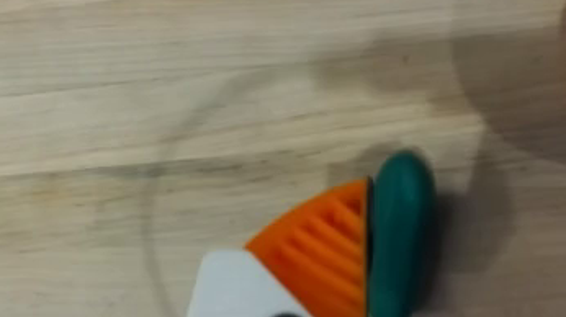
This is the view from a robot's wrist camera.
From the camera's viewpoint, the closer of pixel (134, 214) and pixel (475, 116) is pixel (475, 116).
From the camera's viewpoint, the closer of pixel (398, 291) and pixel (347, 164) is pixel (398, 291).
The distance from the camera to pixel (141, 8) is 35 cm.
The camera sees pixel (426, 312) at a depth of 31 cm.
The distance from the camera to pixel (260, 84) is 33 cm.
Going straight from pixel (260, 84) to pixel (141, 8) covers 8 cm.
Between pixel (475, 116) and pixel (398, 291), the distance is 10 cm.
